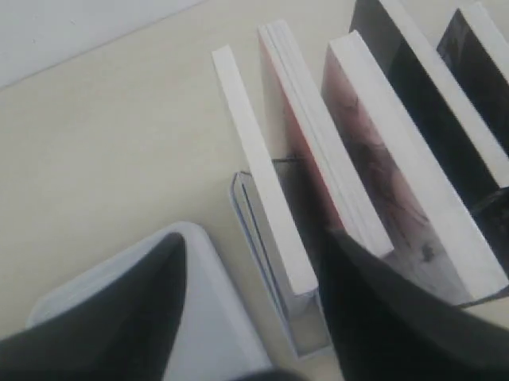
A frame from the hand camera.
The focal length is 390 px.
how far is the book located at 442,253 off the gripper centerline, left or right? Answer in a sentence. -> To be in line with the book located at 442,253, the fingertips should slide 0.078 m to the right.
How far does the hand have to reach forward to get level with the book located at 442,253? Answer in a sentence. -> The book located at 442,253 lies ahead of the gripper tips, along the gripper axis, by 0.043 m.
